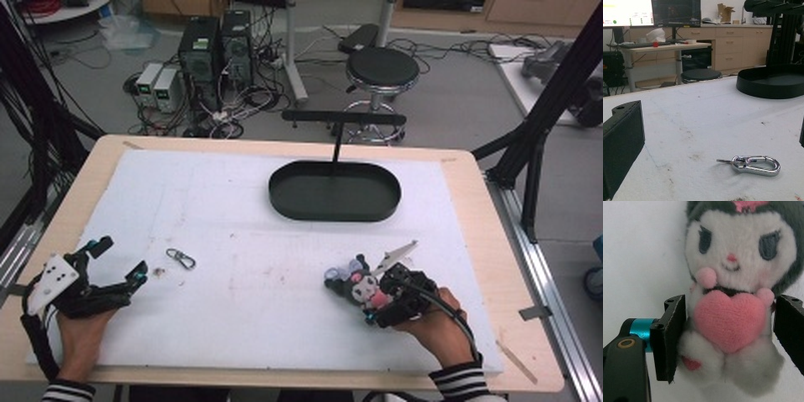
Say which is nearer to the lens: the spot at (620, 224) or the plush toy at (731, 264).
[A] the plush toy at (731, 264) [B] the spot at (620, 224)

[A]

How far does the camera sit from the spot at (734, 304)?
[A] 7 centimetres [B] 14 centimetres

[A]

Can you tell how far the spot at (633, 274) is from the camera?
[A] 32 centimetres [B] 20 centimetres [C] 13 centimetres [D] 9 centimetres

[C]

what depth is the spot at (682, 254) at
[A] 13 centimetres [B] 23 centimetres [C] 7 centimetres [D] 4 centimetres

[A]

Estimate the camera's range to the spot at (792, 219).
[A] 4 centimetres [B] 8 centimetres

[B]

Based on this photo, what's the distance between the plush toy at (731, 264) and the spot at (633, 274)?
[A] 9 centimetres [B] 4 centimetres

[A]

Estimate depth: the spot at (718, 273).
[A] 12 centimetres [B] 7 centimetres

[B]

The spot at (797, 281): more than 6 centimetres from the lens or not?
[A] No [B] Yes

[B]

